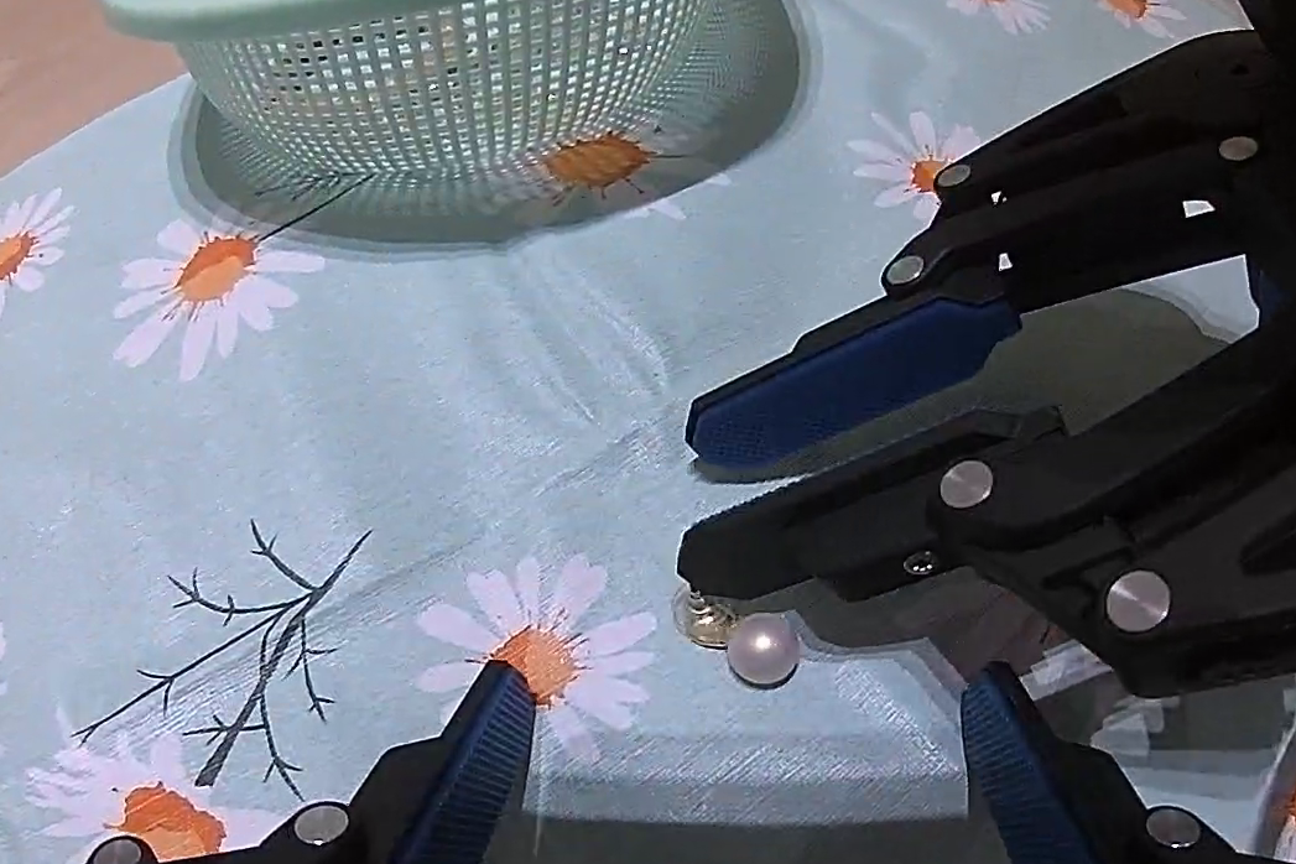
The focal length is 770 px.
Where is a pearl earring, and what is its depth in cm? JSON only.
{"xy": [761, 646], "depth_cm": 12.8}
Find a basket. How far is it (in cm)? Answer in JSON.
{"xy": [449, 34], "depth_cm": 12.6}
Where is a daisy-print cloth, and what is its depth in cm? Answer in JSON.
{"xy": [449, 442], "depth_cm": 14.2}
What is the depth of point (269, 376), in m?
0.14
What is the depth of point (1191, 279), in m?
0.20
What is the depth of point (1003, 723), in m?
0.10
